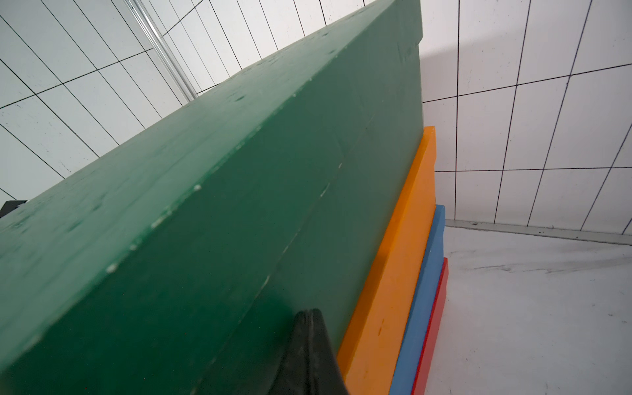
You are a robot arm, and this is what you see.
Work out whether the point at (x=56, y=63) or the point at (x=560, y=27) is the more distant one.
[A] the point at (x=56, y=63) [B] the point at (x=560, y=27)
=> A
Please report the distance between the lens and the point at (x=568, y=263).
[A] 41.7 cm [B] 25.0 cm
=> A
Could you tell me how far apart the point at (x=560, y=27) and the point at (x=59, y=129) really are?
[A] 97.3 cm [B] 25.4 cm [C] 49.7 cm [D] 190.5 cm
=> A
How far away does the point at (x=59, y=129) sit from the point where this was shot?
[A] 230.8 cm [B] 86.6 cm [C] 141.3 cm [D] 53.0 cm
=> D
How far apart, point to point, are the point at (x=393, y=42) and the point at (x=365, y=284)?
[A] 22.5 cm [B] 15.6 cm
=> B
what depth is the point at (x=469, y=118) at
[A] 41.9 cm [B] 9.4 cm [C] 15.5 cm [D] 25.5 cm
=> A
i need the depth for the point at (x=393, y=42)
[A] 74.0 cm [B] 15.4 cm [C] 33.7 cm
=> B
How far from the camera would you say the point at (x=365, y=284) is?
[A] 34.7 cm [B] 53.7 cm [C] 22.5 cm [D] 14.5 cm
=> D
